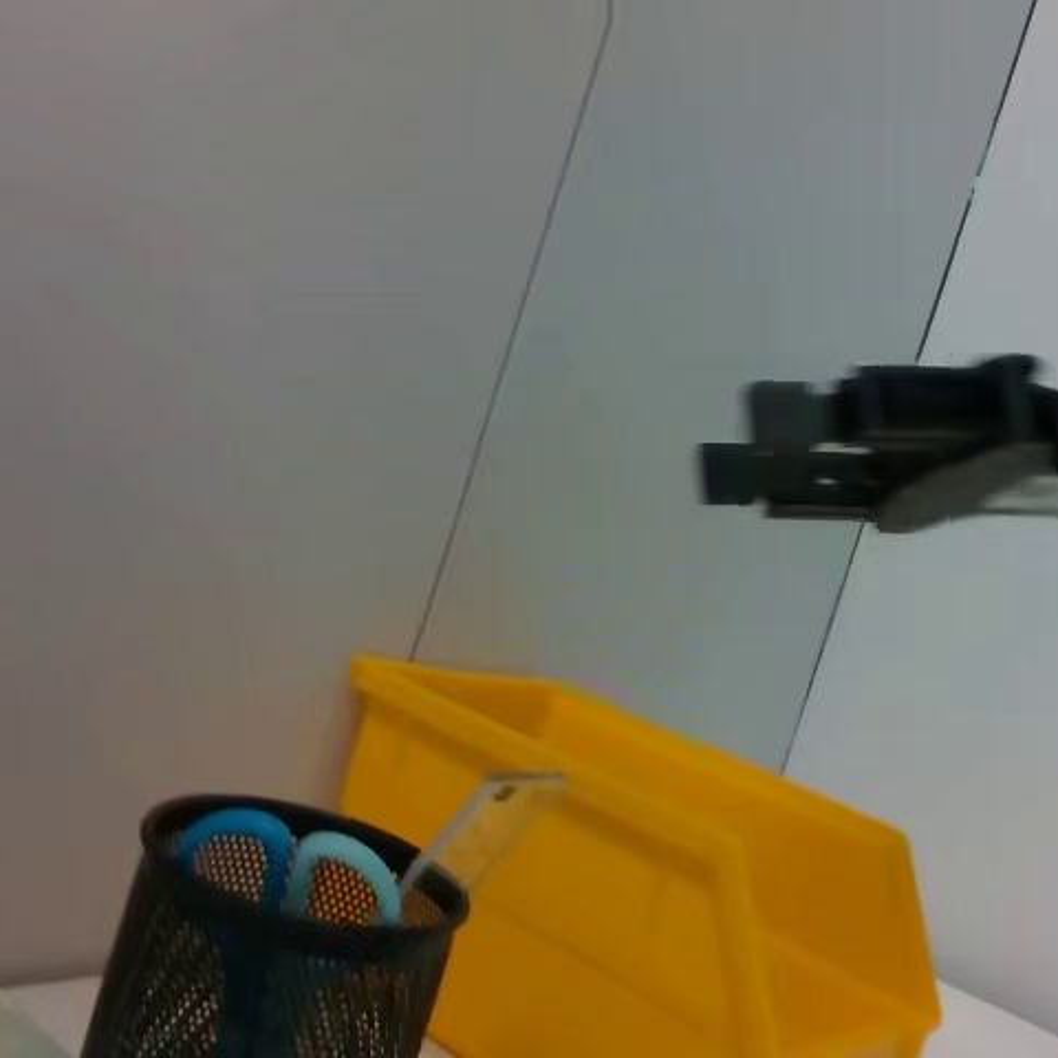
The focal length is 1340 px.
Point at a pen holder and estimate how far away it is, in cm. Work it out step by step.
Location: (217, 975)
Edge pixels: (120, 926), (457, 926)
Size in the image = 457 - 120 = 337 px
Physical size ≈ 7.7 cm
Depth = focal length * physical size / size in the image = 1340 * 7.7 / 337 = 30.6 cm
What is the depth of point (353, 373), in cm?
49.2
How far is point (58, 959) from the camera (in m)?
0.457
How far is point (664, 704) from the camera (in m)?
0.738
